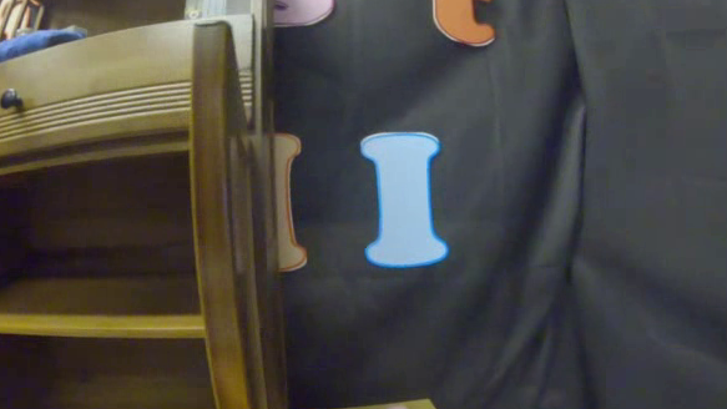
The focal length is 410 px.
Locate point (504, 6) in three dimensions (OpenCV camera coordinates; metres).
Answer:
(0.378, -0.608, 0.900)

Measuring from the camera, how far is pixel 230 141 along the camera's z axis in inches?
4.61

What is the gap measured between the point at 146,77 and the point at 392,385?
0.864 m

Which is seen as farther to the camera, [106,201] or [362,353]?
[362,353]

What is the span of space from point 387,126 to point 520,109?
0.342 meters

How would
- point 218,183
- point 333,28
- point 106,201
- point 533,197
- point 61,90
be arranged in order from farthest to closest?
point 533,197, point 333,28, point 106,201, point 61,90, point 218,183

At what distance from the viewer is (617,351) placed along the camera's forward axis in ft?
2.457

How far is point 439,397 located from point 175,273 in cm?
71.5

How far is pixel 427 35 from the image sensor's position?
85.1cm

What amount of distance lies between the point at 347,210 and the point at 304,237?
10.7 cm

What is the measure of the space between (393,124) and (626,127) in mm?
554

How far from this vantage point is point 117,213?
0.662 m

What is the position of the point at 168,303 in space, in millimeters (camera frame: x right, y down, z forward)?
(-265, 147, 482)

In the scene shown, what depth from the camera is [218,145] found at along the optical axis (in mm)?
113

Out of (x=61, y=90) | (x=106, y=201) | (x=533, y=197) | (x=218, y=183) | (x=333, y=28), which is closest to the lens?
(x=218, y=183)

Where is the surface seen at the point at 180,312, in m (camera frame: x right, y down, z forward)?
(-0.231, 0.149, 0.449)

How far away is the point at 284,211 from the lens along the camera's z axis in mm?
784

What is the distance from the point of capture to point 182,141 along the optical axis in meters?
0.360

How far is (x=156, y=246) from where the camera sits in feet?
2.236

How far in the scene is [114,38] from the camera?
337 mm

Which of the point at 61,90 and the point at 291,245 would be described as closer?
the point at 61,90

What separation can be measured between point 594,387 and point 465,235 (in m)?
0.565
